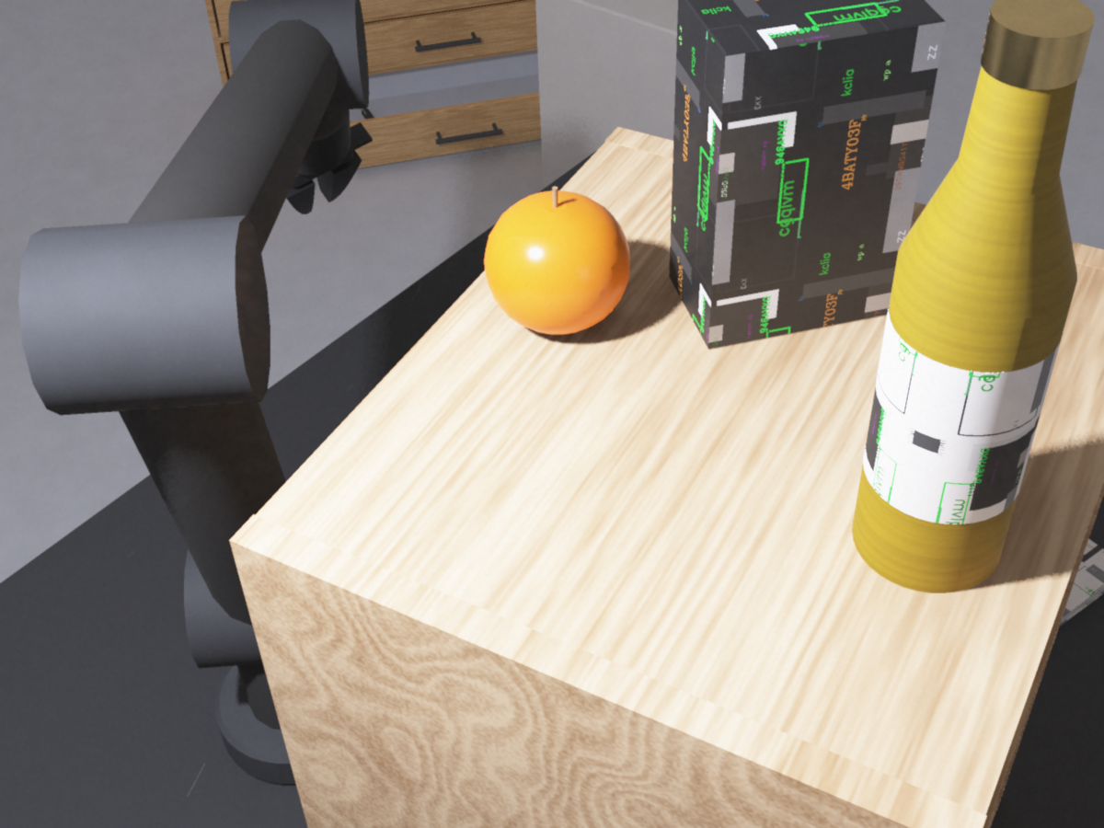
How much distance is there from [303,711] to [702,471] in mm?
218

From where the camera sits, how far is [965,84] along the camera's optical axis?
2982 mm

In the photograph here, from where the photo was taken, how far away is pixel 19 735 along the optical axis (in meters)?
1.093

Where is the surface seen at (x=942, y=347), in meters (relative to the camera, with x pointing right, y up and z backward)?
(0.132, 0.023, -0.476)

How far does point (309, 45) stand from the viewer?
42.72 inches

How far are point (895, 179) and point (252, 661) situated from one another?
1.879 ft

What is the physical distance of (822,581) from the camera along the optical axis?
560 mm

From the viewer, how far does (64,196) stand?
2.767 m

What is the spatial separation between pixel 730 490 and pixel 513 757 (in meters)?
0.144

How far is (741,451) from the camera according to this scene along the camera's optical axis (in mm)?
617

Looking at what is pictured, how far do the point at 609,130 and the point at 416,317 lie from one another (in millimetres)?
1156

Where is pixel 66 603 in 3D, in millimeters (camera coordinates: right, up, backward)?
(-411, -160, -1190)

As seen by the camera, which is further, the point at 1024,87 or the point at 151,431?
the point at 151,431

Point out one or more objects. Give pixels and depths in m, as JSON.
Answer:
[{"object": "bottle", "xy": [976, 316], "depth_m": 0.462}]

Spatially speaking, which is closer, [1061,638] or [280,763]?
[280,763]

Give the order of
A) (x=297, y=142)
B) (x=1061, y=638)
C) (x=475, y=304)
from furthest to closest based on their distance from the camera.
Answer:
1. (x=1061, y=638)
2. (x=297, y=142)
3. (x=475, y=304)

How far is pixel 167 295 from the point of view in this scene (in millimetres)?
667

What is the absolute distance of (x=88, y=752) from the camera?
3.541 ft
